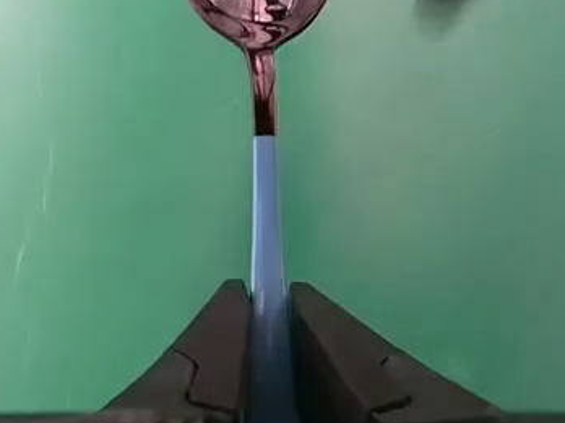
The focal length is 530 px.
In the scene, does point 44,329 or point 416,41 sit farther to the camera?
point 416,41

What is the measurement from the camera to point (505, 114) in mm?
195

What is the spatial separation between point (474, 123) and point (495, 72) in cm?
2.7

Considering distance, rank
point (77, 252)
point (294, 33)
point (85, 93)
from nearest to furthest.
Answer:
point (294, 33)
point (77, 252)
point (85, 93)

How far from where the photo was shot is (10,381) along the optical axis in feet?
0.48

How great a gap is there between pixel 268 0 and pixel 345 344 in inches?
2.95

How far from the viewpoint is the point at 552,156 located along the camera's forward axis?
18.5 centimetres

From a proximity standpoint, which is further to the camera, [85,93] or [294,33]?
[85,93]

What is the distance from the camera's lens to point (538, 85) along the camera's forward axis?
0.660 ft

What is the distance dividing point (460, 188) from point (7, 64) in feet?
0.62

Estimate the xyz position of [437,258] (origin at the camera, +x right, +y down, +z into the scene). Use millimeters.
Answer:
(47, 14, 167)

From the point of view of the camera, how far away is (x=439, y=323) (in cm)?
15.7

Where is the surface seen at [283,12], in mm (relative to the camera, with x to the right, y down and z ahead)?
(0, -43, 115)

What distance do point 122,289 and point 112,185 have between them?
0.04m

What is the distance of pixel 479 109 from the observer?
0.20m

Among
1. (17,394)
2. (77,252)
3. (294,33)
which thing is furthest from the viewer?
(77,252)

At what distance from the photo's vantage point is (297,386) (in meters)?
0.09

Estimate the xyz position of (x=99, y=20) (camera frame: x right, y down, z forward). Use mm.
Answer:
(-81, -85, 225)

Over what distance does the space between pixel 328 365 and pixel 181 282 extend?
0.317 feet

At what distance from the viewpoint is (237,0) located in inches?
4.47

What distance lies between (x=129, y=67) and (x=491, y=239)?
0.15 meters

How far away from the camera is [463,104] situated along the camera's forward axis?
0.647 ft
